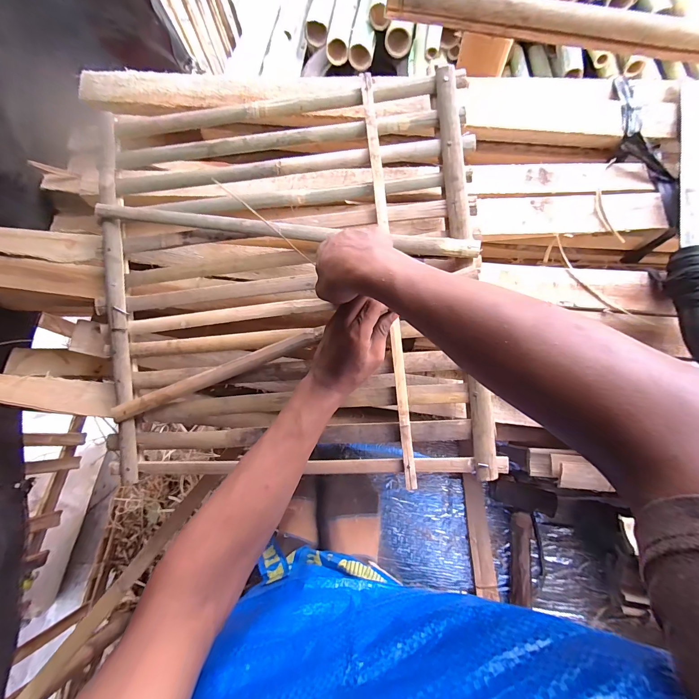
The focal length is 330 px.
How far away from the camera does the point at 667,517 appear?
12.5 centimetres

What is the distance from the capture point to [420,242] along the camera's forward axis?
1.279 ft

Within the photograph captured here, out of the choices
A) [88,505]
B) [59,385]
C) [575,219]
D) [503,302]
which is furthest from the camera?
[88,505]

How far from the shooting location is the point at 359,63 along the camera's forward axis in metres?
1.275

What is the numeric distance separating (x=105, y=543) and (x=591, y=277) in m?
1.245

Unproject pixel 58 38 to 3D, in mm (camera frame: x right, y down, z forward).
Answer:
(-502, -536, 563)

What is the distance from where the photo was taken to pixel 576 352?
161 millimetres

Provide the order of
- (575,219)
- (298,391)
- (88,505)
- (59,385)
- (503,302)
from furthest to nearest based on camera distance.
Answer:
(88,505) > (59,385) > (575,219) > (298,391) > (503,302)

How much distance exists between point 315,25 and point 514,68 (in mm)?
824

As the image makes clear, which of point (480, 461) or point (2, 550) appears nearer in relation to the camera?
point (480, 461)

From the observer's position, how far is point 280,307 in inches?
16.57

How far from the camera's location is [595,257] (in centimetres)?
47.5

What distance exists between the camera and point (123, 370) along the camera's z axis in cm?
43.7

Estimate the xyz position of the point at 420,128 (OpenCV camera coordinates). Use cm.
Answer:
(9.0, -28.2, 41.8)

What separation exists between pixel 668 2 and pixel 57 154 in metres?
1.787

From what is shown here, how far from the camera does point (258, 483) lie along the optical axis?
12.05 inches

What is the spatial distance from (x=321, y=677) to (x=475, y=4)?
2.606ft

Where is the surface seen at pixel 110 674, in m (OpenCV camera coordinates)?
(-0.154, 0.210, 0.211)

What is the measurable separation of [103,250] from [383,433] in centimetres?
44.4

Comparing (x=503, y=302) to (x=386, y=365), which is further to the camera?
(x=386, y=365)

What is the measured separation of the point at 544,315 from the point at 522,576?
16.69 inches

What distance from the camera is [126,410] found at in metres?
0.430

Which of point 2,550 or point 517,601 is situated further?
point 2,550
